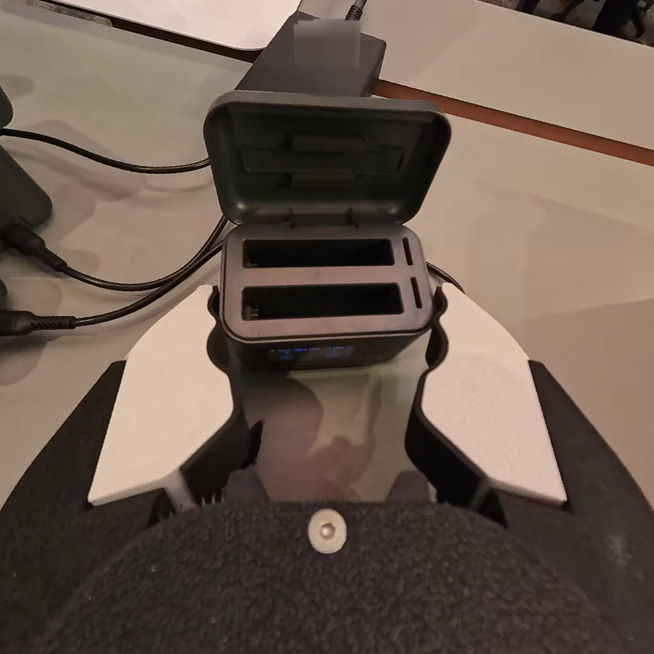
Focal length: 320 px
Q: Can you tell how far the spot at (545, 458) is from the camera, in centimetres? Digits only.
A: 6.5
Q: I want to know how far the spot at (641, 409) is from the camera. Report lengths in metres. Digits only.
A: 0.167
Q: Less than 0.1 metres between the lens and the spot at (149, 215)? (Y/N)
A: N
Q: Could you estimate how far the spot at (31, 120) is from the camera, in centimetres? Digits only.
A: 18.1
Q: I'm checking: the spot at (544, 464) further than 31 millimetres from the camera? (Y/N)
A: Y
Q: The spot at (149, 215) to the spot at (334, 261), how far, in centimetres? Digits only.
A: 11.2
